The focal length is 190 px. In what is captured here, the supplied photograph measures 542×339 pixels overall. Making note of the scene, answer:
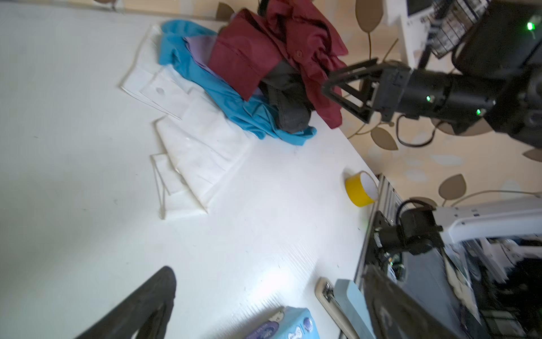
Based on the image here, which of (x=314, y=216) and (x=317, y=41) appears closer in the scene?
(x=317, y=41)

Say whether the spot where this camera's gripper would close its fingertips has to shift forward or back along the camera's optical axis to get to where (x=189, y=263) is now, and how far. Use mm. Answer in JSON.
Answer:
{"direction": "forward", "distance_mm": 161}

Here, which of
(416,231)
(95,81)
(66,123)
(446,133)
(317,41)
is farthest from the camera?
(446,133)

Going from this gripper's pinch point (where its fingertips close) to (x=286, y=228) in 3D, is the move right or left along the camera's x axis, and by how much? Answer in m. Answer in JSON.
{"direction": "right", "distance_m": 0.033}

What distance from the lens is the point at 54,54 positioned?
0.891 ft

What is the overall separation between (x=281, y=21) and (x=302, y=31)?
0.229ft

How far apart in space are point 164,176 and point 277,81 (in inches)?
11.66

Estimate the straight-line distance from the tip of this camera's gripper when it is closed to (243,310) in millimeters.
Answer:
224

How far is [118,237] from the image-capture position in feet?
0.74

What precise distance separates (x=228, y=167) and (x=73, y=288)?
0.23 meters

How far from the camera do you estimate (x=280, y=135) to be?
470 mm

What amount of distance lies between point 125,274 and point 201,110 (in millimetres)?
272

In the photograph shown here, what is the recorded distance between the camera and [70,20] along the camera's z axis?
30.6 centimetres

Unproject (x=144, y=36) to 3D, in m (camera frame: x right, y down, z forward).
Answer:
(-0.252, -0.248, 0.377)

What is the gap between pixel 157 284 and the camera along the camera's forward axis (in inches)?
3.15

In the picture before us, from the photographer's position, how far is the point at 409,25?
9.80 inches

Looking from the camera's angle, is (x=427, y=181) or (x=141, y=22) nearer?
(x=141, y=22)

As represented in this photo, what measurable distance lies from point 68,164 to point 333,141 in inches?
24.16

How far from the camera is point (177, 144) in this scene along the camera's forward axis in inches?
12.37

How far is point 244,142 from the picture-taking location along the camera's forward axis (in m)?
0.40

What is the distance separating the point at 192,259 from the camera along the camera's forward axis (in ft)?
0.85

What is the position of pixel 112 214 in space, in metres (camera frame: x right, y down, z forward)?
(-0.194, 0.053, 0.232)

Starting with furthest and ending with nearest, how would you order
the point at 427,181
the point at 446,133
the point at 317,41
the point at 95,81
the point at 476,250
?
the point at 476,250, the point at 427,181, the point at 446,133, the point at 317,41, the point at 95,81

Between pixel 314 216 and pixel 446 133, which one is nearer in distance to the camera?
pixel 314 216

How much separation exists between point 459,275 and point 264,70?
986mm

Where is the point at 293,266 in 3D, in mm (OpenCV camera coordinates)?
(42, 166, 344)

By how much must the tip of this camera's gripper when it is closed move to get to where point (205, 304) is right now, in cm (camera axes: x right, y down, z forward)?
(-8.4, 11.4, 15.2)
